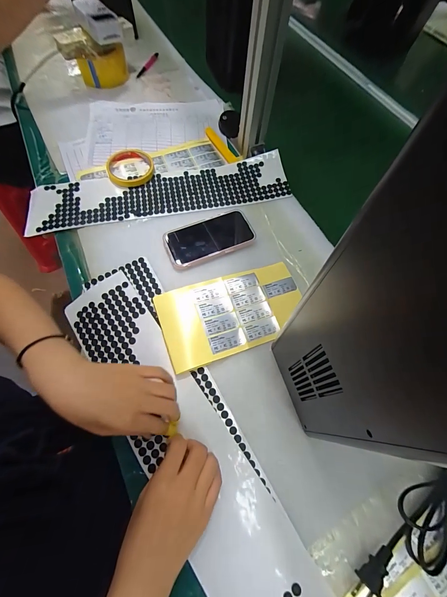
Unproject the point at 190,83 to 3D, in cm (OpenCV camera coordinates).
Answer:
(-7.9, -52.1, 65.4)

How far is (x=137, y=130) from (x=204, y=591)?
0.753 metres

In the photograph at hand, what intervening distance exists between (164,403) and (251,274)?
23.2 centimetres

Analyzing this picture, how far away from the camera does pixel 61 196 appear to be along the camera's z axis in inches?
19.72

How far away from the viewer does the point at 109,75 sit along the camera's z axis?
645 mm

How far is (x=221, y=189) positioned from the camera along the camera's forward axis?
1.714 ft

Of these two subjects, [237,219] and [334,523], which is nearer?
[334,523]

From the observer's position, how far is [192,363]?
36.6 cm

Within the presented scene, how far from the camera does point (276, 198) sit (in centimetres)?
50.8

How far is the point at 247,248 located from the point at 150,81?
54.6 cm

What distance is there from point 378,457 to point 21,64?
1.176 metres

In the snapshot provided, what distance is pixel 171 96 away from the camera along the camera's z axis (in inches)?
24.94

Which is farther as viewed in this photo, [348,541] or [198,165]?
[198,165]

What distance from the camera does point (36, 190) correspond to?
1.680ft

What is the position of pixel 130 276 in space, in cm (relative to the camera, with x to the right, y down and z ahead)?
(-15.0, -3.6, 43.5)

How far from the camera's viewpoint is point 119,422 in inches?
11.06

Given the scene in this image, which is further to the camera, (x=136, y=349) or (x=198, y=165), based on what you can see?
(x=198, y=165)

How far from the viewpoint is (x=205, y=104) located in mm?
614

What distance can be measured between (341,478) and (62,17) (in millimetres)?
1297

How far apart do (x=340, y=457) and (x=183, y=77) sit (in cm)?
84.7

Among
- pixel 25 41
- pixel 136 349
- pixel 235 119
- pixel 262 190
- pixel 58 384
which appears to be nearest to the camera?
pixel 58 384

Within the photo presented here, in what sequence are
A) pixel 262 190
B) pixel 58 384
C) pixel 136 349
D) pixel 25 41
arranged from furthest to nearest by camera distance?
pixel 25 41 → pixel 262 190 → pixel 136 349 → pixel 58 384

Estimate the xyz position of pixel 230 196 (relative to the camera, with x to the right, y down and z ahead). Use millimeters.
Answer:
(13, -195, 514)
